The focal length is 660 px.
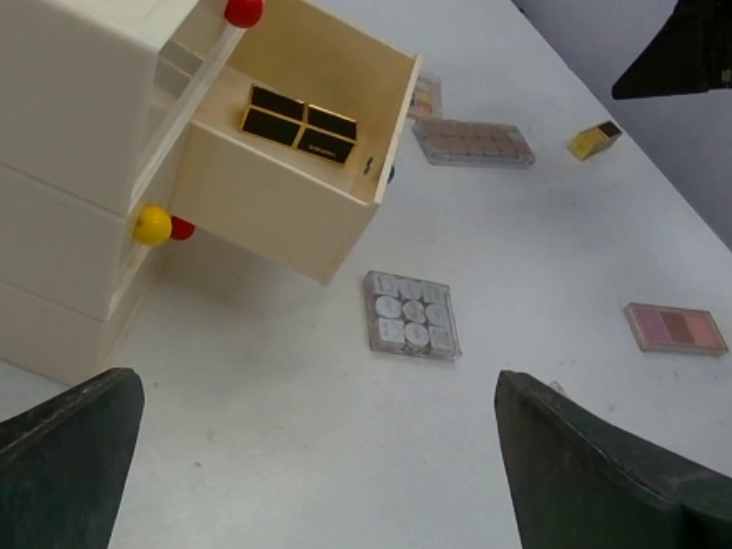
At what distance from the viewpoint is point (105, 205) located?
9.85 inches

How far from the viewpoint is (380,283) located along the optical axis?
49.5 centimetres

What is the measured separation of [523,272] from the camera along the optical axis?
58.9 centimetres

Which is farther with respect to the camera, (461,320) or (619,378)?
(619,378)

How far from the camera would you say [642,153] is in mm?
813

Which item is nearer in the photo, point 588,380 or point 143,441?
point 143,441

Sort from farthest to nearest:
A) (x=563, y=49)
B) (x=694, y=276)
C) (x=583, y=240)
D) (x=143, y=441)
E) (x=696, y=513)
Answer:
1. (x=563, y=49)
2. (x=694, y=276)
3. (x=583, y=240)
4. (x=143, y=441)
5. (x=696, y=513)

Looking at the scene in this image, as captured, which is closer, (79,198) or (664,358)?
(79,198)

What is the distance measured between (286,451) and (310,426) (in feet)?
0.079

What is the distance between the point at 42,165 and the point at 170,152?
0.063 m

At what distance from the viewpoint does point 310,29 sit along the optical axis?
0.421m

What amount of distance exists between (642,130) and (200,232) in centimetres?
65.4

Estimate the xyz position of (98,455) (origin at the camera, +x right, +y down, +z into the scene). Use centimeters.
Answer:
(-5.2, 3.5, 12.3)

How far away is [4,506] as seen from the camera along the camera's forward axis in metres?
0.088

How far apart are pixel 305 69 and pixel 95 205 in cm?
22.5

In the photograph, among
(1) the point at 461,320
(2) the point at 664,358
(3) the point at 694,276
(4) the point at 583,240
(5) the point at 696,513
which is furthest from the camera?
(3) the point at 694,276

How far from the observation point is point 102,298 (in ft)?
0.972

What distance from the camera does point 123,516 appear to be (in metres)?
0.336

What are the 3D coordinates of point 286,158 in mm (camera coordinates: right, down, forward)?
(-51, -73, 420)

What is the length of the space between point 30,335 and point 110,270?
8.8 cm

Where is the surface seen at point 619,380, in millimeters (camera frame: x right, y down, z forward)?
(215, 90, 557)

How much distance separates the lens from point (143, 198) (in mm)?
276

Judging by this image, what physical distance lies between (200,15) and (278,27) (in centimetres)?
18.0
